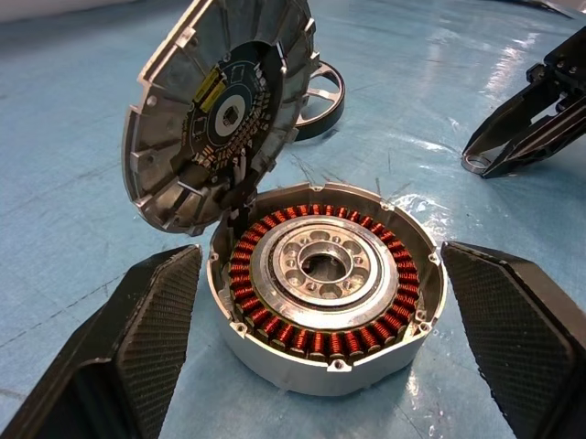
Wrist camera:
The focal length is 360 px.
the housing near column 325, row 303 vs the point at column 59, row 258 nearer ... housing near column 325, row 303
which farther the point at column 16, row 154 or the point at column 287, row 305 ... point at column 16, row 154
the point at column 26, row 293 depth (mm) ... 153
the point at column 493, row 305 compared to the point at column 531, row 99, nearer ... point at column 493, row 305
